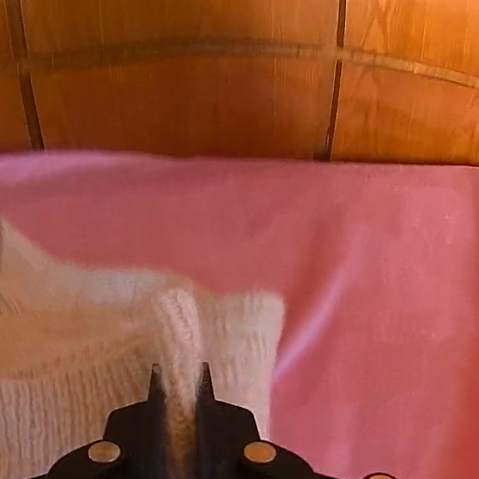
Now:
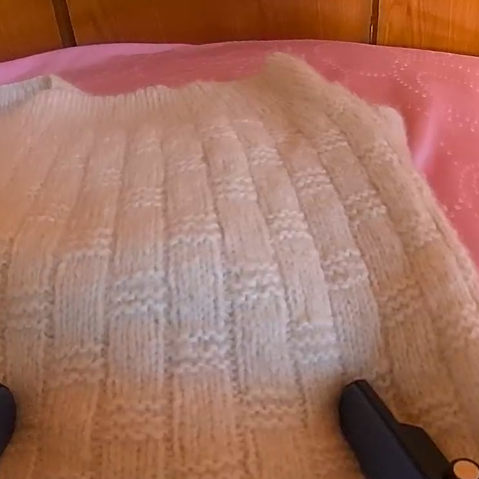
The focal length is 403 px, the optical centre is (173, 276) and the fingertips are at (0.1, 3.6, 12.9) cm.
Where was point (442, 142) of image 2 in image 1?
[342, 306]
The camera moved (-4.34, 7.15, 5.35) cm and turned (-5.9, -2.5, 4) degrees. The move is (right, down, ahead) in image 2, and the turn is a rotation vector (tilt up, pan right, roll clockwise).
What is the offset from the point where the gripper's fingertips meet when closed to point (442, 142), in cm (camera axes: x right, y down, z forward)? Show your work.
Same point in image 1: (342, 306)
Lens distortion: too large to triangulate
Depth by eye ≈ 21.3 cm
Right of the camera ≈ 18.0 cm
Down from the camera ≈ -8.9 cm
Offset = (right, down, depth) - fingertips = (18.0, -8.9, 21.3) - (0.1, 3.6, 12.9) = (17.9, -12.5, 8.4) cm
Between the fingers? no
